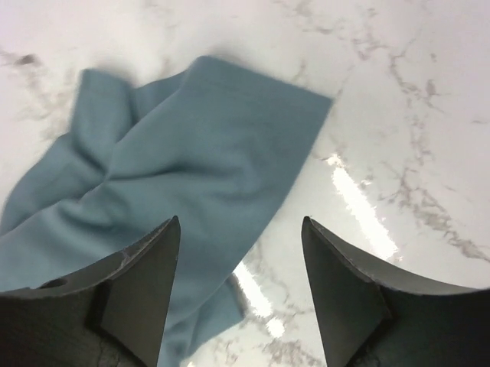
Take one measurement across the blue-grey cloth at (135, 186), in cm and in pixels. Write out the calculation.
Physical span ≈ 20.0 cm
Edges: (48, 150), (257, 237)
Span in the image = √((257 − 48)² + (237 − 150)²) = 226 px
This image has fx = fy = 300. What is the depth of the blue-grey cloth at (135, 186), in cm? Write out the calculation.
Depth = focal length × physical span ÷ span in the image = 300 × 20.0 ÷ 226 = 26.5 cm
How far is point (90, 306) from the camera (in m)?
0.06
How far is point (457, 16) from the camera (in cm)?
20.3
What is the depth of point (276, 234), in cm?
24.3
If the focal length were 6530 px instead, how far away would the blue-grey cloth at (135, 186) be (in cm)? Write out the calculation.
Depth = focal length × physical span ÷ span in the image = 6530 × 20.0 ÷ 226 = 577.9 cm
